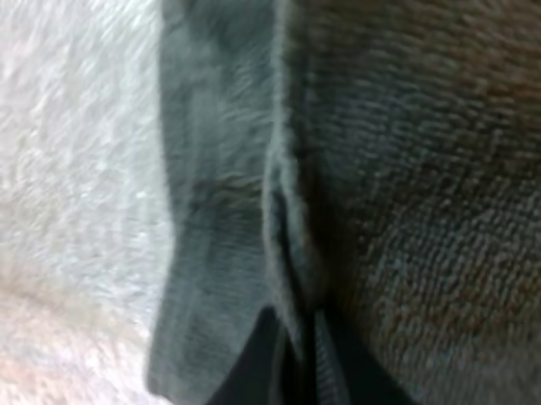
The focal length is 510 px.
Between the spot at pixel (x=104, y=76) and the spot at pixel (x=404, y=370), the one more in the foreground is the spot at pixel (x=404, y=370).
From where the picture was taken, the towel at (x=406, y=211) is about 12.2 cm away.
The z-distance from the camera to the spot at pixel (x=86, y=162) is 17.0 cm.
The distance from the camera to the spot at pixel (x=468, y=270) is 12.5 cm.
In this image, the depth of the spot at pixel (x=495, y=258) is roughly 12.4 cm.
From the viewpoint of this photo, the spot at pixel (x=397, y=363) is 13.2 cm away.
The distance from the camera to the spot at pixel (x=29, y=141) is 17.4 cm.
